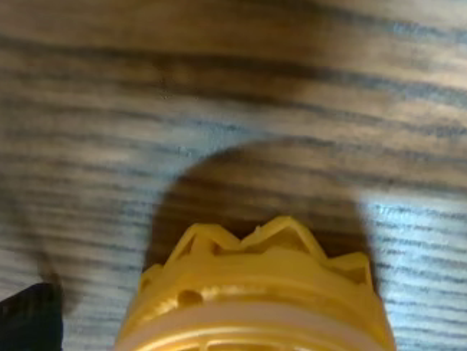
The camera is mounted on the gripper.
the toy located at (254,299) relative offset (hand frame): 0.5 cm to the left, then 2.1 cm up, then 1.9 cm back
